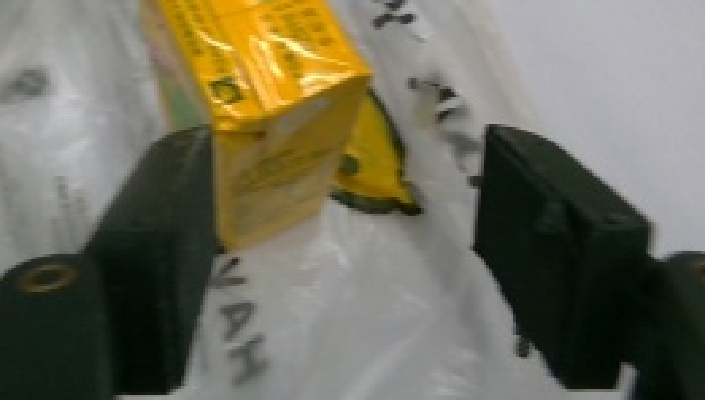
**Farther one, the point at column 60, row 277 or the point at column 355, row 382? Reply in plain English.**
Seen from the camera, of the point at column 60, row 277 and the point at column 355, row 382 the further one is the point at column 355, row 382.

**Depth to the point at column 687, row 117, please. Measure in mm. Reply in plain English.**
The image puts the point at column 687, row 117 at a depth of 290 mm.

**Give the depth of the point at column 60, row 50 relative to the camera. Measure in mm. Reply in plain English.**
Looking through the camera, the point at column 60, row 50 is about 237 mm away.

